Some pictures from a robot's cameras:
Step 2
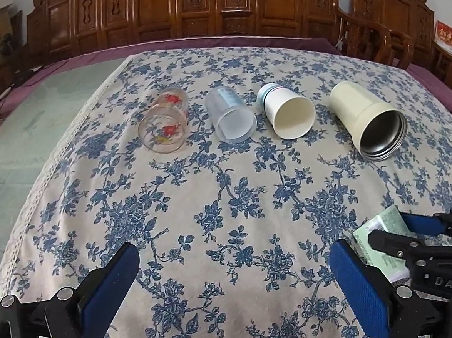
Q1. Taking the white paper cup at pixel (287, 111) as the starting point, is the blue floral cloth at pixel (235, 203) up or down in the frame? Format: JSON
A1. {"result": "down"}

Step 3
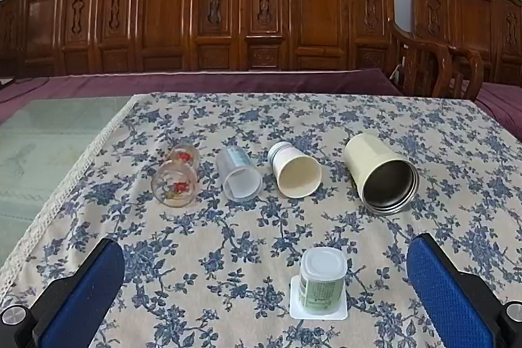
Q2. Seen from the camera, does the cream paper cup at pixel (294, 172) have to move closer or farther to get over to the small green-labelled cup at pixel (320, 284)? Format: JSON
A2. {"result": "closer"}

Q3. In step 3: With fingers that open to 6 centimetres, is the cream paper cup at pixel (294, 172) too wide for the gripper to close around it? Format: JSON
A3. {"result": true}

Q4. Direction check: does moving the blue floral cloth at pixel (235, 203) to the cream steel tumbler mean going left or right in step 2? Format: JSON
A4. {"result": "right"}

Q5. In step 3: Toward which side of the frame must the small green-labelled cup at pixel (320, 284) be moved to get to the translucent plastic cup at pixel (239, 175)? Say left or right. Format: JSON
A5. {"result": "left"}

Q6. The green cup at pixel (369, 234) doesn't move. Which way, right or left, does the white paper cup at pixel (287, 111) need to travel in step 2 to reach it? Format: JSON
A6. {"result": "right"}

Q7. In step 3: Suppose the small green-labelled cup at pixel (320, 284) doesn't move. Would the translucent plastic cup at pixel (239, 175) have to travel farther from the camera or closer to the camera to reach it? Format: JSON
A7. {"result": "closer"}

